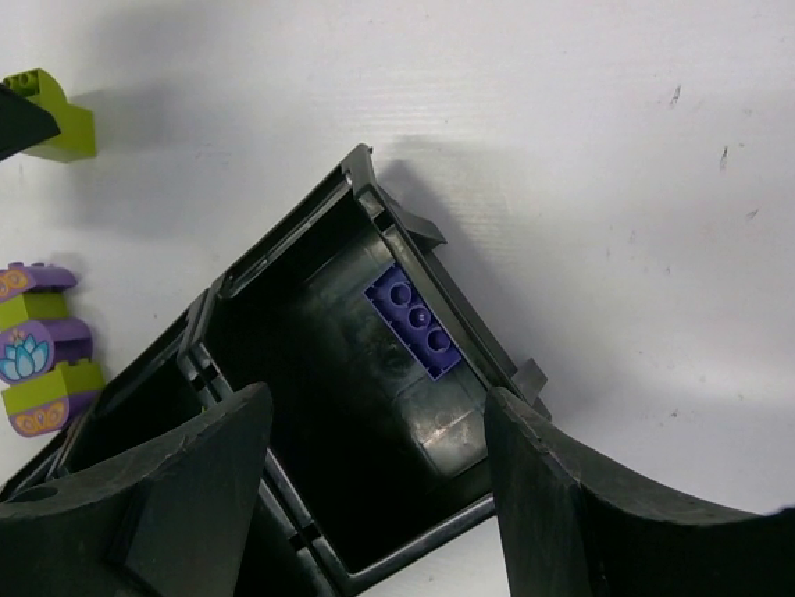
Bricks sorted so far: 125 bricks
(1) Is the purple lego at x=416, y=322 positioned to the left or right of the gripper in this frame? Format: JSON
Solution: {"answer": "right"}
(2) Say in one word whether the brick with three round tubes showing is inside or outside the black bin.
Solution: Inside
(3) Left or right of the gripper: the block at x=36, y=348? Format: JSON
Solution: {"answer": "left"}
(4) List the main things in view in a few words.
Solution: Black bins, toy bricks, gripper fingers, white surface
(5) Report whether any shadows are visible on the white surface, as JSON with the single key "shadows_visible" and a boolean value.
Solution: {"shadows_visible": true}
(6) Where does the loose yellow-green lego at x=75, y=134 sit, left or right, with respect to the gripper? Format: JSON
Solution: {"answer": "left"}
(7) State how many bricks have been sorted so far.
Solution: 125 bricks
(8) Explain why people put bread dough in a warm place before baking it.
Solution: Warmth helps the yeast work faster so the dough rises.
